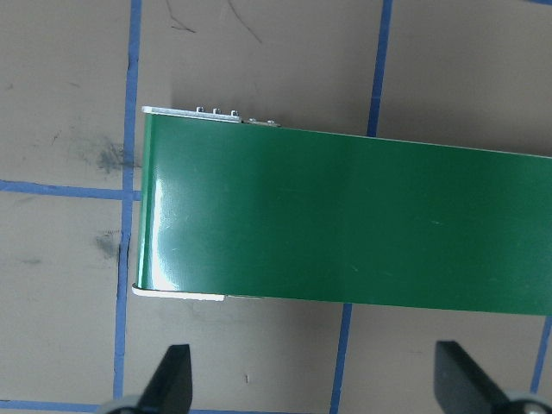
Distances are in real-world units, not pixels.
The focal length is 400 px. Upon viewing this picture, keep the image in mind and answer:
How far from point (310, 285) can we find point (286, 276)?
0.076 feet

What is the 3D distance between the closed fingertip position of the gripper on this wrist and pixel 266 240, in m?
0.194

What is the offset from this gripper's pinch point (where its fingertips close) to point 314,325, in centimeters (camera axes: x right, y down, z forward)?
(2.6, 7.3, 28.1)

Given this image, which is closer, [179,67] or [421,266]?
[421,266]

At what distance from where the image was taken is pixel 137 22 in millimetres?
380

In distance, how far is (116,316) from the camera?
42.2 cm

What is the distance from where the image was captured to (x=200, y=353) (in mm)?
435

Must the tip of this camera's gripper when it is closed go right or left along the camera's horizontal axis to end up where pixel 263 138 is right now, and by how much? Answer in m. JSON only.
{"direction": "left", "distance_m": 0.026}

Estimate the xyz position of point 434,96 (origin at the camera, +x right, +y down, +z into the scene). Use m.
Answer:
(0.161, -0.115, 0.415)

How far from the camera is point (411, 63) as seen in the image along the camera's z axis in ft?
1.339

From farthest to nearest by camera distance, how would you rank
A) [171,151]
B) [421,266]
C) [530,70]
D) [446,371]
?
[530,70], [421,266], [171,151], [446,371]

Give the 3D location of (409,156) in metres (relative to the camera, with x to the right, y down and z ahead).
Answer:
(0.114, -0.044, 0.351)

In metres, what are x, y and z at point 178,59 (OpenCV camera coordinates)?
(-0.098, -0.143, 0.388)

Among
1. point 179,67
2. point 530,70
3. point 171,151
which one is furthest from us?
point 530,70

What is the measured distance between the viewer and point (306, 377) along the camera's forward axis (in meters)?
0.450

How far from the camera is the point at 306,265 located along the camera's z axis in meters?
0.356

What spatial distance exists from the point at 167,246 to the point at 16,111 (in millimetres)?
205

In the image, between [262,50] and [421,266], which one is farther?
[262,50]

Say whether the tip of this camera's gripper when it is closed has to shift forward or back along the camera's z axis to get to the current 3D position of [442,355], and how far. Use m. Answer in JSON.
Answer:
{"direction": "back", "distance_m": 0.022}

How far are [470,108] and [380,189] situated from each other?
158mm

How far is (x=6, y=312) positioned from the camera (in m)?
0.411

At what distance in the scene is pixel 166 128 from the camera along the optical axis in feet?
1.084

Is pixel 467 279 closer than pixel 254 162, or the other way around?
pixel 254 162

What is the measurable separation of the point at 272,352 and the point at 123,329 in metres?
0.162

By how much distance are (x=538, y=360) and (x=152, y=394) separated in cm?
51.8

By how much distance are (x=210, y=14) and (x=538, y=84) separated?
1.144 ft

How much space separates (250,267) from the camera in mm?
352
